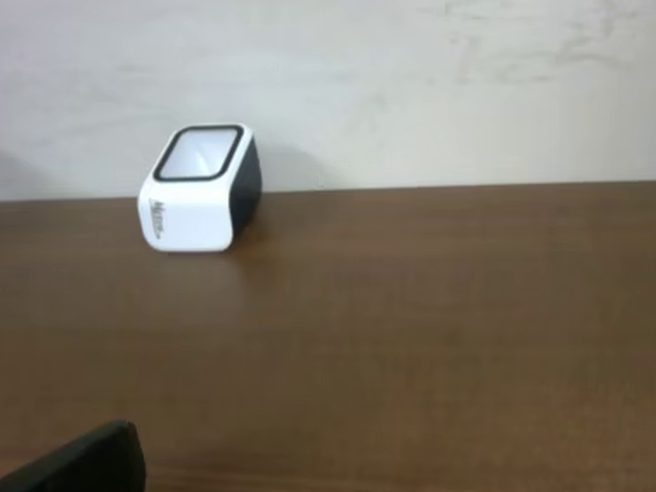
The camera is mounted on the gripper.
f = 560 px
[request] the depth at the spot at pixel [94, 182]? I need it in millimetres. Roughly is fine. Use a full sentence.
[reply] The spot at pixel [94, 182] lies at roughly 718 mm from the camera.
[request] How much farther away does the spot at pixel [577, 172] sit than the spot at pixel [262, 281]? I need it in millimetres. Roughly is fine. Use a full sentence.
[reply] The additional distance from the camera to the spot at pixel [577, 172], beyond the spot at pixel [262, 281], is 82 mm.
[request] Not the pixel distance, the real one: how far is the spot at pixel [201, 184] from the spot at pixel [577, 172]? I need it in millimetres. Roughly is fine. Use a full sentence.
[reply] As the crow flies, the spot at pixel [201, 184] to the spot at pixel [577, 172] is 385 mm.
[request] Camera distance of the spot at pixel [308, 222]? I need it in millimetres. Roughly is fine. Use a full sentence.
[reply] The camera depth at the spot at pixel [308, 222] is 585 mm.
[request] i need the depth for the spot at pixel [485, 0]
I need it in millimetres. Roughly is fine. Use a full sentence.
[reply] The distance from the camera to the spot at pixel [485, 0] is 517 mm.
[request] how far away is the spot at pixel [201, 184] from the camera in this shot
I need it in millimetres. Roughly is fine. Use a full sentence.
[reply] In this image, the depth of the spot at pixel [201, 184] is roughly 535 mm.
